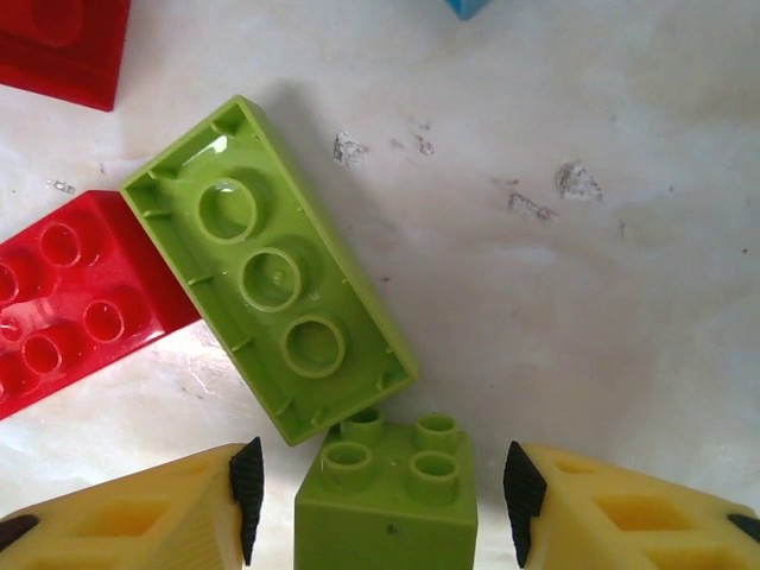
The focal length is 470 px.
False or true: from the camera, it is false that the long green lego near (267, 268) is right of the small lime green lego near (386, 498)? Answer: true
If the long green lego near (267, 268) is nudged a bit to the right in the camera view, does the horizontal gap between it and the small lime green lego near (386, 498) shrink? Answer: yes
